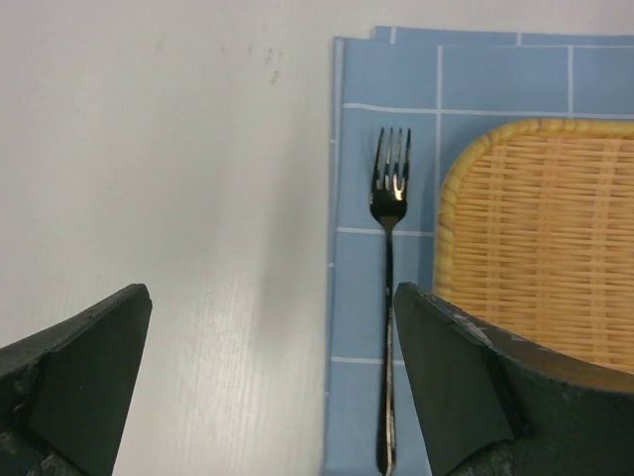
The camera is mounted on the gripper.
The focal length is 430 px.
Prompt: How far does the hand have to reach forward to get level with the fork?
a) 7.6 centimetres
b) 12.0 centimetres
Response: b

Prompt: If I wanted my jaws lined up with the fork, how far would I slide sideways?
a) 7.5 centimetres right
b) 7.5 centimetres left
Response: a

